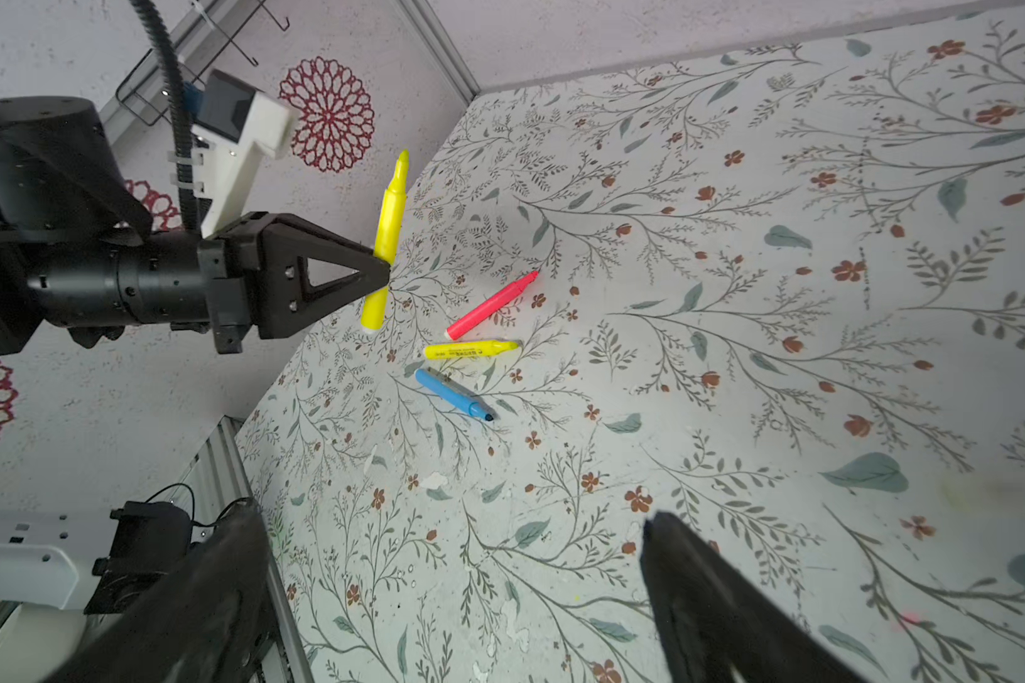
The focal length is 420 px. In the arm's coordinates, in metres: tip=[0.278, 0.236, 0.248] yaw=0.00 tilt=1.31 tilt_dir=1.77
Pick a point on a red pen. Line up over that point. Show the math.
Red pen: at (490, 307)
Where the gripper would land: (708, 653)
Gap right in the image: about -0.103 m
Gap up in the image: about 0.284 m
Image right, in the arm's axes = (cos(yaw), sin(yaw)) = (cos(0.00), sin(0.00)) = (1.000, 0.000)
Image up, in the arm's axes = (-sin(yaw), cos(yaw)) = (0.000, 1.000)
Move = gap right * image right + gap up * image up = -0.103 * (1.000, 0.000) + 0.284 * (0.000, 1.000) = (-0.103, 0.284) m
New position = tip + move = (0.278, 0.236) + (-0.103, 0.284) = (0.175, 0.520) m
Length of the move = sqrt((-0.103)^2 + 0.284^2) = 0.302 m
Lined up before moving (within 0.02 m)? 0.302 >= 0.02, so no
